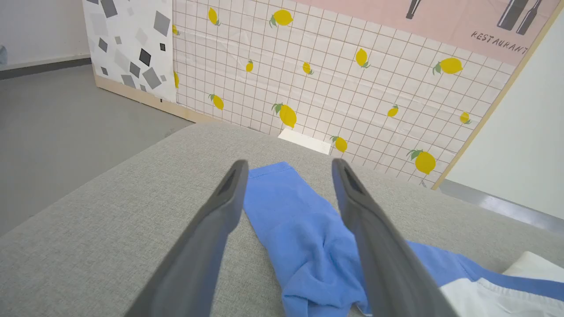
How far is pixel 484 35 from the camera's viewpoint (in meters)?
0.632

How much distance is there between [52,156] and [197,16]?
77.3 centimetres

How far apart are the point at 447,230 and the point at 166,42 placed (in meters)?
1.154

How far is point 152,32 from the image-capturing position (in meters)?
0.946

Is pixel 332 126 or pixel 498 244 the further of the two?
pixel 332 126

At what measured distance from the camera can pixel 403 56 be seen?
724mm

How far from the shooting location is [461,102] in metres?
0.732

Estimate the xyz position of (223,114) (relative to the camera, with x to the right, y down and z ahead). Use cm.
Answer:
(-28.0, -17.4, 104.8)

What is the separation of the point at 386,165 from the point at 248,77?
701 mm

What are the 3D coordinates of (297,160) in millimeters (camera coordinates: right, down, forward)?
(30, 18, 394)

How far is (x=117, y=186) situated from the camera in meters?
0.275

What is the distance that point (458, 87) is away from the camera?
2.346ft

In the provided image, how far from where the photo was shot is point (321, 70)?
82.2 cm

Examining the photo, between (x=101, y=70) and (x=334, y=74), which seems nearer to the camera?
(x=334, y=74)

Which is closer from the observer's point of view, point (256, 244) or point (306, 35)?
point (256, 244)

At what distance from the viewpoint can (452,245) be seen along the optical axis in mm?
284

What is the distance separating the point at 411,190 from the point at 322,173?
0.558ft

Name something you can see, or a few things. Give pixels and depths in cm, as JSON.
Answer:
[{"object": "lemon-patterned wall panel", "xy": [352, 79], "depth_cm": 80.4}, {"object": "blue sleeve", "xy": [299, 229], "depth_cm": 22.9}]
